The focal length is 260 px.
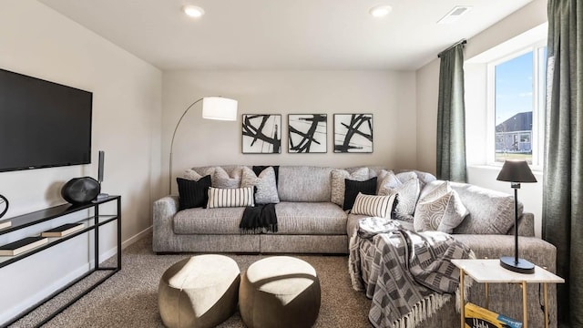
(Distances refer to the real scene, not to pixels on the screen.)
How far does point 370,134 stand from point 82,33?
3615mm

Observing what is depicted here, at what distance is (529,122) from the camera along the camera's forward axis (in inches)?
94.0

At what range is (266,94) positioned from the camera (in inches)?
155

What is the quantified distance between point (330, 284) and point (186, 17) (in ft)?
8.98

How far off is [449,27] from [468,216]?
1.82 meters

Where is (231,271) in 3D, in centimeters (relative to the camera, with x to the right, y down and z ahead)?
(-44, 79, 190)

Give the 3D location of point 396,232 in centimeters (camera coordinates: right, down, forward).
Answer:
(77, 50, 188)

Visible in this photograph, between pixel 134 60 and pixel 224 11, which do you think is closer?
pixel 224 11

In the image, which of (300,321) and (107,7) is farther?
(107,7)

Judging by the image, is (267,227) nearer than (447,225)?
No

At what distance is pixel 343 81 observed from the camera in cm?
394

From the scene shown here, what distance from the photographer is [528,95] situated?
2404mm

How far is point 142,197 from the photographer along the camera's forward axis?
11.5 ft

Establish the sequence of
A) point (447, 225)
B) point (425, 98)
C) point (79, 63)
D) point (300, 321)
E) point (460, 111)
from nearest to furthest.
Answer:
1. point (300, 321)
2. point (447, 225)
3. point (79, 63)
4. point (460, 111)
5. point (425, 98)

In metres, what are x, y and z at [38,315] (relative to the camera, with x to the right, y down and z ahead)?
(-1.86, 1.12, 1.91)

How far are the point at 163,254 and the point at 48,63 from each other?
6.95 ft

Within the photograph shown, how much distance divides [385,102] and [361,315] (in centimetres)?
307

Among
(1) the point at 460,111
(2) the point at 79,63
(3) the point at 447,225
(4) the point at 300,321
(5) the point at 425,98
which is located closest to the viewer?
(4) the point at 300,321

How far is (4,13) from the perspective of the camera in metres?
1.84

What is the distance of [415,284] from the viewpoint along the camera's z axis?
1.63 m

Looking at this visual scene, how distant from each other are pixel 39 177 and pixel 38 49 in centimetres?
102

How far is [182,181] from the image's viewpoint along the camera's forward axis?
3.19 metres

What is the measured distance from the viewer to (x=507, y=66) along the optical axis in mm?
2701
